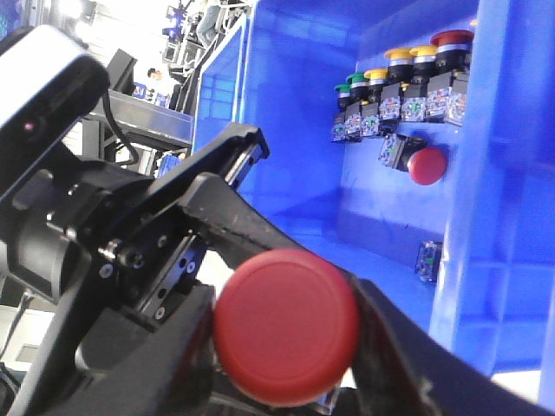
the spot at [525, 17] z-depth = 18 centimetres.
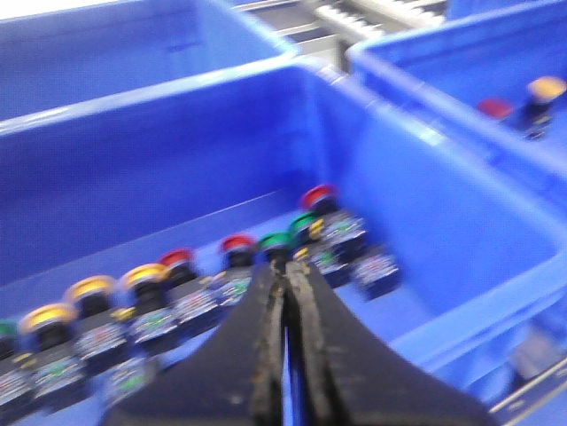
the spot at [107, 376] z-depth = 36 centimetres.
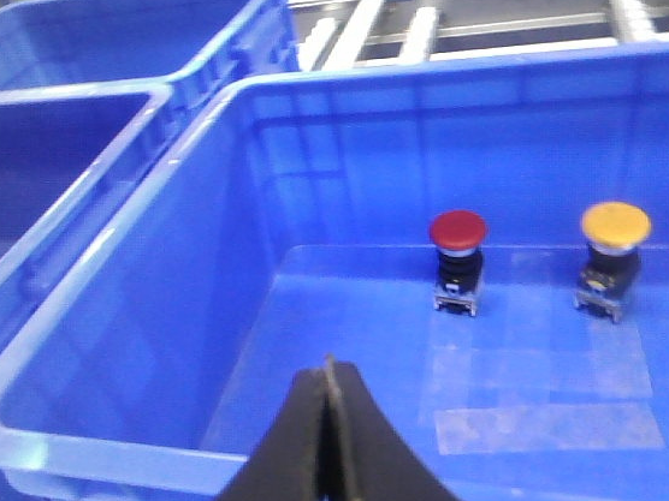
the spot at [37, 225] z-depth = 34 centimetres.
